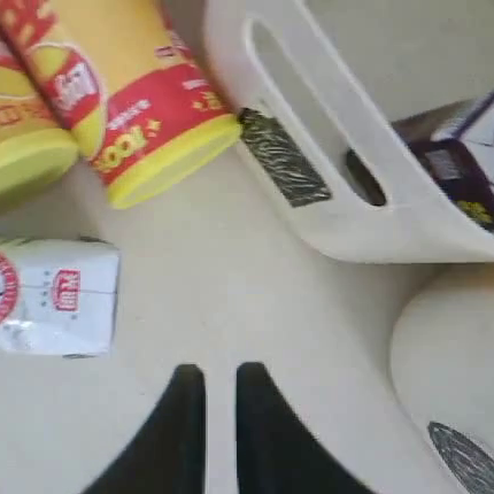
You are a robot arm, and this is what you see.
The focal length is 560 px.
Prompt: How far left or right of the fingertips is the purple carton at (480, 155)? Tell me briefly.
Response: Looks like 10.6 cm to the right.

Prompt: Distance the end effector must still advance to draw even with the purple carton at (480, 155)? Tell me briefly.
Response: Estimated 12.8 cm.

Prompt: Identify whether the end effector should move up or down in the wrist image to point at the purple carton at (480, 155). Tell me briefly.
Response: Up, in the camera frame.

